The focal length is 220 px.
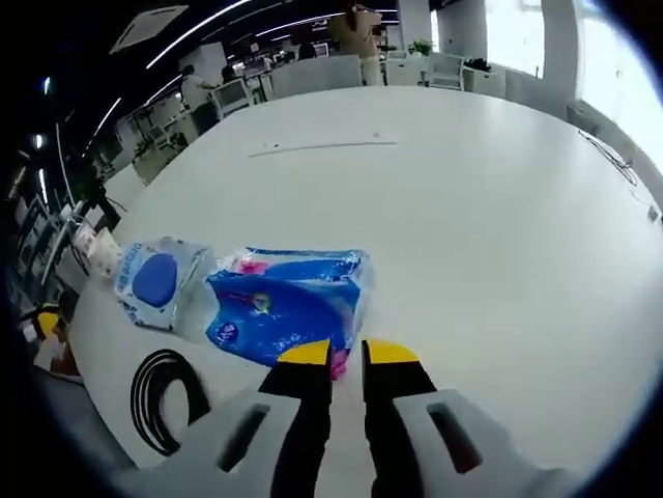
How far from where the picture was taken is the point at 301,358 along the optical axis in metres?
0.084

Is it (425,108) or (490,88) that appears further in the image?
(490,88)

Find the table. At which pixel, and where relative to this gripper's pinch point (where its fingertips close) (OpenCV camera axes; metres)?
[497, 239], offset (0.163, -0.060, 0.071)

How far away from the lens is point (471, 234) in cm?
20.9

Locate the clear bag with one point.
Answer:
(155,282)

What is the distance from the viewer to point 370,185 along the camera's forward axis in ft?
0.937

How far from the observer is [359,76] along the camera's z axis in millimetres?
808

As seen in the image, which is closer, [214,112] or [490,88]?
[490,88]

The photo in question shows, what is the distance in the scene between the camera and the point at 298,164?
355 mm

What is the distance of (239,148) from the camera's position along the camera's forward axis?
47.6cm

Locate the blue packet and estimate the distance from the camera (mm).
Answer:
(285,301), 156 mm

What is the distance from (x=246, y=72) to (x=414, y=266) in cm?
371.3

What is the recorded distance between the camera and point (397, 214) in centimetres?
24.4

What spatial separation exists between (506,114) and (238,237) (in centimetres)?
83.9

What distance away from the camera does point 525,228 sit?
0.200 m

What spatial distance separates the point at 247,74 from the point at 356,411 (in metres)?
3.760

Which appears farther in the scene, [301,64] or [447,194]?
[301,64]

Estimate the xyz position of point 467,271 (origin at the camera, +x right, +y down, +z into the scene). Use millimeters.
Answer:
(121, 27, 183)

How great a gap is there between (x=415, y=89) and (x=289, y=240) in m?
0.830

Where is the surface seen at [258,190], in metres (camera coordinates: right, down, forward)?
(-0.131, -0.083, 0.323)
